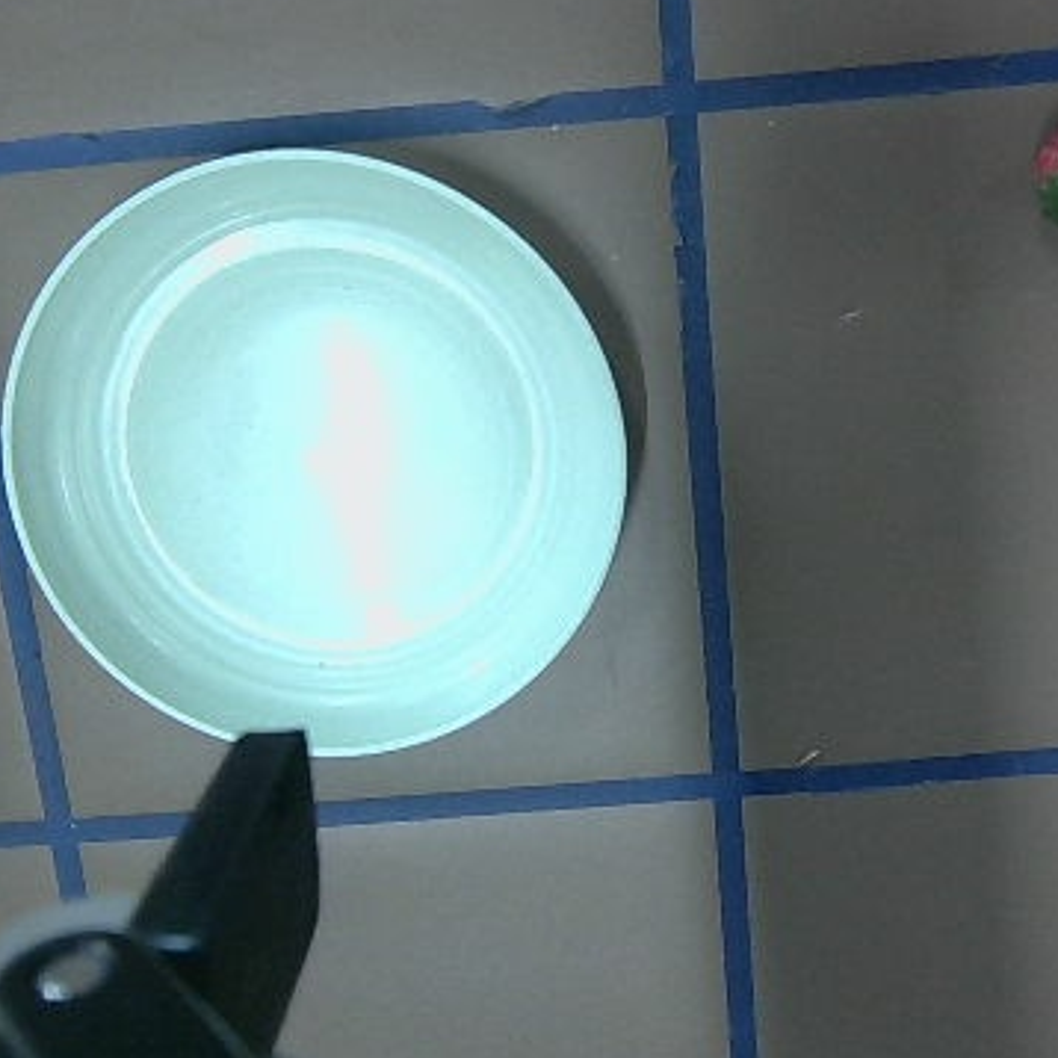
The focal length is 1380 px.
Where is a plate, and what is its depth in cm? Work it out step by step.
Pixel: (317, 471)
Endpoints: (4, 453), (625, 453)
Size in the image = 625 - 4 = 621 px
True size ≈ 19.7 cm
Depth = focal length × true size / size in the image = 1380 × 19.7 / 621 = 43.8 cm
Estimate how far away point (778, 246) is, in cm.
44.4
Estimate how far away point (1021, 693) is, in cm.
47.9
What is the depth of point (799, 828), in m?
0.491
